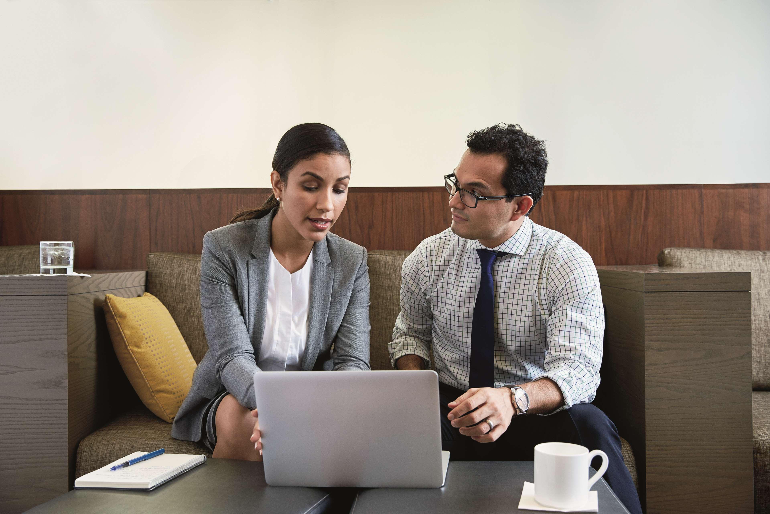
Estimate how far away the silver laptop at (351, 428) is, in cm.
95.1
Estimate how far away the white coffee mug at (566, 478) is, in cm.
86.5
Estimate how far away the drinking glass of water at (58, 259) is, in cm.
184.0
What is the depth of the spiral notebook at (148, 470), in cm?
105.1
